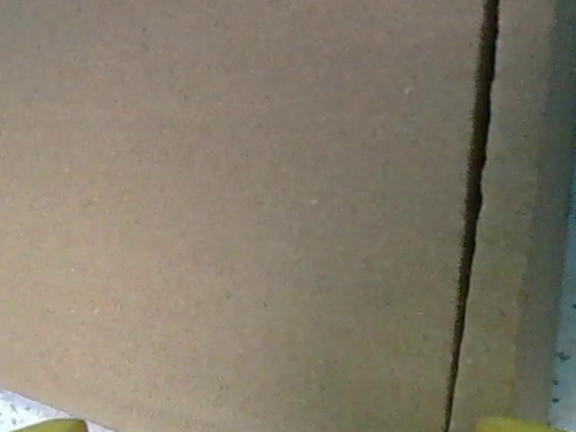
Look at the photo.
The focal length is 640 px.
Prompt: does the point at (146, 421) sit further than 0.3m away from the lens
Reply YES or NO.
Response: NO

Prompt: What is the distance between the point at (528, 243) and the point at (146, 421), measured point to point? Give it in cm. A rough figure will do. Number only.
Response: 9

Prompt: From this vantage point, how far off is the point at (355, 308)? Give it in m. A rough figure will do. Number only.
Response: 0.11

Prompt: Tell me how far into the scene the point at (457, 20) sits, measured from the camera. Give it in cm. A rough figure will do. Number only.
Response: 10

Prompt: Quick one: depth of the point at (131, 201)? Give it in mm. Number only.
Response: 142

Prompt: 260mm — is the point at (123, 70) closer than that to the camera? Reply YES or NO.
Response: YES

